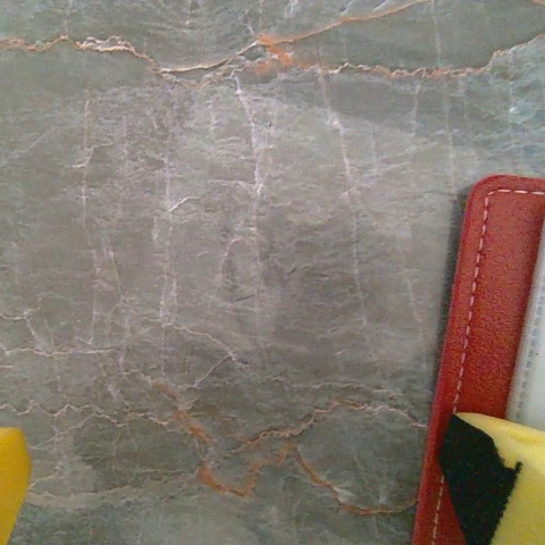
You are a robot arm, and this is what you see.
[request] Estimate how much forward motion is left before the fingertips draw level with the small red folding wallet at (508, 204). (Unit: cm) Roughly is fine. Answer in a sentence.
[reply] The along-axis distance from the fingertips to the small red folding wallet at (508, 204) works out to 2 cm.
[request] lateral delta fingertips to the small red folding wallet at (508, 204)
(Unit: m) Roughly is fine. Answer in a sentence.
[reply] Laterally, the small red folding wallet at (508, 204) lies away from the gripper tips by 0.06 m right.
